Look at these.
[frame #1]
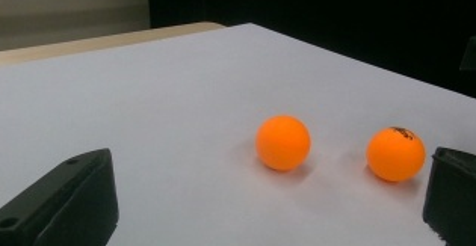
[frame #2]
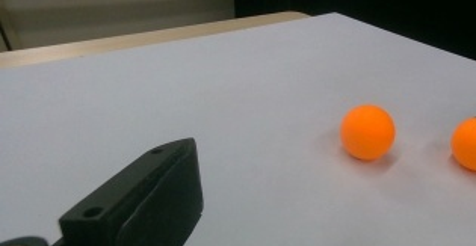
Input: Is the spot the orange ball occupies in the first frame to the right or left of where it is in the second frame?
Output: left
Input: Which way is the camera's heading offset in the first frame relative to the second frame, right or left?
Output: right
